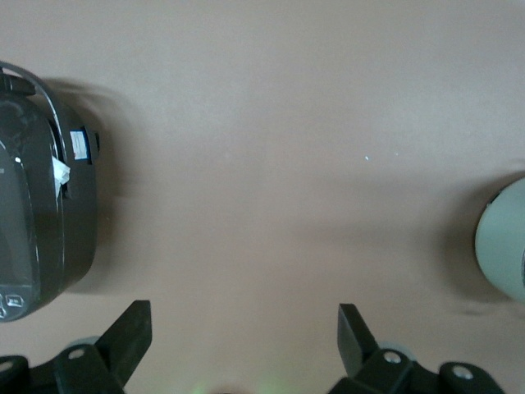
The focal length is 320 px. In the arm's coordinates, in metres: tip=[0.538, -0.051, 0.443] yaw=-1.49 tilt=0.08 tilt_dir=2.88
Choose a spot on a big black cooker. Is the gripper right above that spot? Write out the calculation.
Big black cooker: at (41, 222)
Going straight down, the gripper lands at: (265, 195)
Error right in the picture: about -0.316 m
Error up in the picture: about -0.009 m
Picture right, in the arm's axes = (cos(yaw), sin(yaw)) = (cos(-1.49), sin(-1.49)) = (0.081, -0.997)
Picture up, in the arm's axes = (-sin(yaw), cos(yaw)) = (0.997, 0.081)
Move = error right * picture right + error up * picture up = -0.316 * (0.081, -0.997) + (-0.009) * (0.997, 0.081) = (-0.035, 0.314) m
Goal = tip + move = (0.538, -0.051) + (-0.035, 0.314) = (0.503, 0.263) m
Length of the move = sqrt((-0.035)^2 + 0.314^2) = 0.316 m
Lined up (within 0.02 m)? 0.316 >= 0.02, so no
